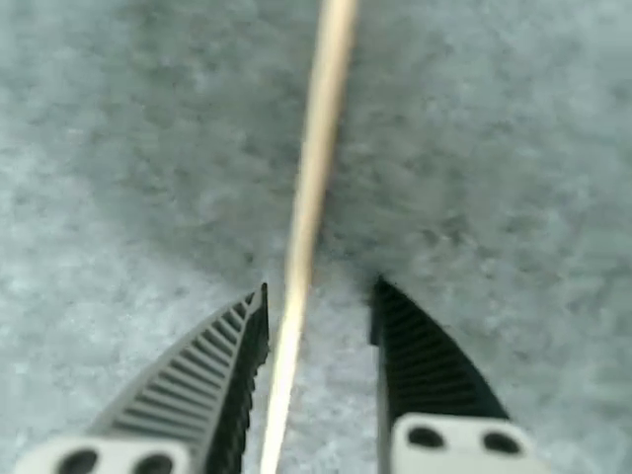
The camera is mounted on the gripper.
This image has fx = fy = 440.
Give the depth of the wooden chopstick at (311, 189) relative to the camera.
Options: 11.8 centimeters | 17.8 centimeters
11.8 centimeters

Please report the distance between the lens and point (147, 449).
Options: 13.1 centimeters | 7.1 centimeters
7.1 centimeters

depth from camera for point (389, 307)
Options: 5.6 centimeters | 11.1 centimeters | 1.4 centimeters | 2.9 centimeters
11.1 centimeters

